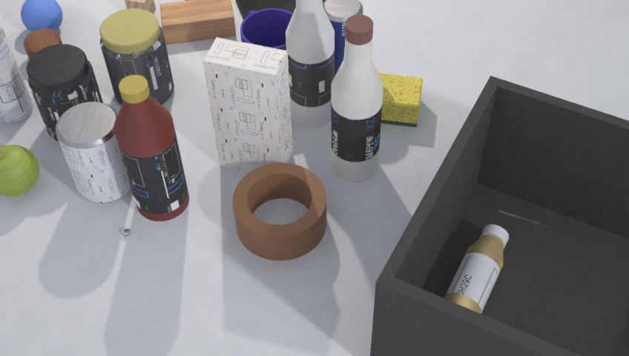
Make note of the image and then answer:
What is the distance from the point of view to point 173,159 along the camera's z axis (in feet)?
3.055

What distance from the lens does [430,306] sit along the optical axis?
72.0 centimetres

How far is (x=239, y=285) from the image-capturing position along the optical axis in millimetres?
935

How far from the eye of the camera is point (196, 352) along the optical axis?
0.882 metres

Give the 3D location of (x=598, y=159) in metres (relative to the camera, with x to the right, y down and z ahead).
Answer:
(0.311, -0.021, 0.897)

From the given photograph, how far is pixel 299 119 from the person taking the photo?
3.554 feet

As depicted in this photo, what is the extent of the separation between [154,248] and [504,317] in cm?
41.0

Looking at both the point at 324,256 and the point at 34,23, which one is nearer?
the point at 324,256

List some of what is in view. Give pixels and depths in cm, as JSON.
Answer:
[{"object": "bottle", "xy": [479, 269], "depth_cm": 88.9}, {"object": "jar", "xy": [61, 82], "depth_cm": 99.3}]

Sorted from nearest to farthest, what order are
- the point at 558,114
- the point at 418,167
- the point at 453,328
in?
the point at 453,328 < the point at 558,114 < the point at 418,167

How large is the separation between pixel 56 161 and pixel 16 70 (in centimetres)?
12.8

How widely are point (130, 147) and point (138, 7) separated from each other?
39.3 cm

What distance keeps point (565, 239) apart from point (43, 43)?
0.752 metres

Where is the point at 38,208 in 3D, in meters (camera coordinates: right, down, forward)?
(-0.340, 0.038, 1.010)

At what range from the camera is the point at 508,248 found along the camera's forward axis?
0.957 meters

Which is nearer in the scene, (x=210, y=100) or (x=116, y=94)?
(x=210, y=100)

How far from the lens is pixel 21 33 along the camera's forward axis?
1.220 m

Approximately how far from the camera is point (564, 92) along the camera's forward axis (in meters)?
1.124
